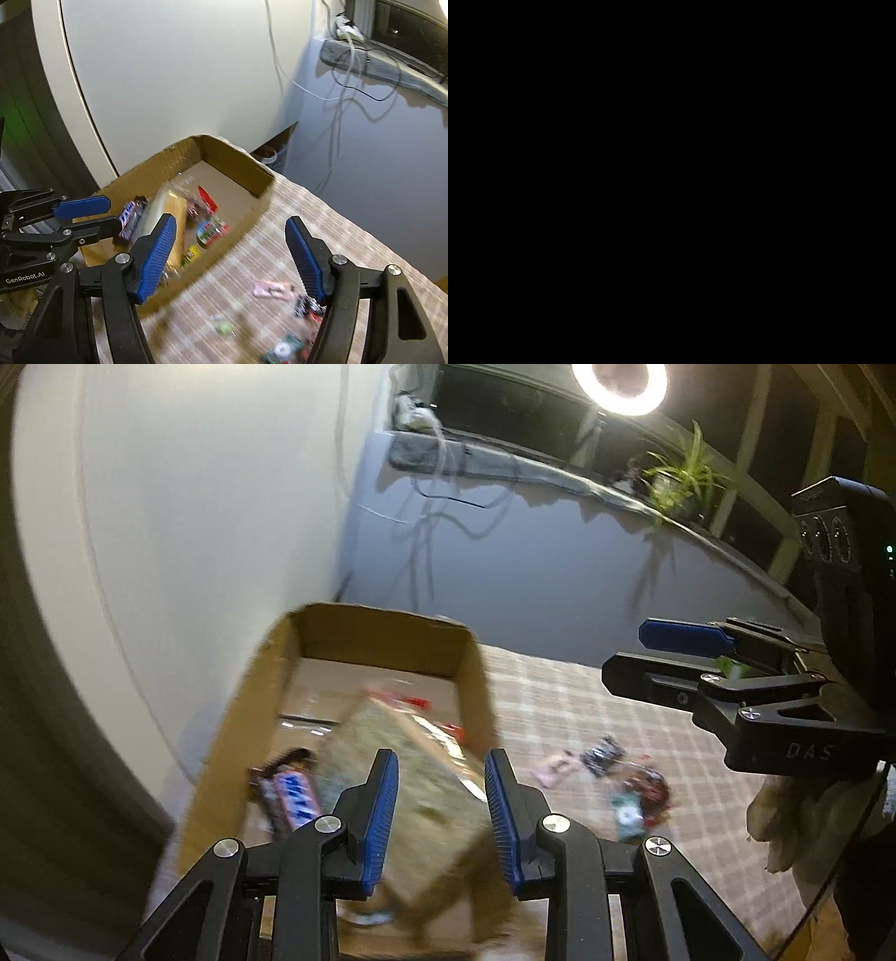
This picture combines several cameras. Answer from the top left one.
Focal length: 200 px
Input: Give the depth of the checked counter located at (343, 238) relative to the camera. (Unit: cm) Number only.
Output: 25.7
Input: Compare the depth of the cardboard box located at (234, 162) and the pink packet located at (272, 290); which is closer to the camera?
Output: pink packet
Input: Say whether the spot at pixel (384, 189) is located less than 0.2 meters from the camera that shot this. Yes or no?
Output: No.
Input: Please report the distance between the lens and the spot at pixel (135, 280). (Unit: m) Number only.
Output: 0.069
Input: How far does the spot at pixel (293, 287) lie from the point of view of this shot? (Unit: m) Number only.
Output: 0.220
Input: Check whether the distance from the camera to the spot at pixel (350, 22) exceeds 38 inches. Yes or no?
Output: No.
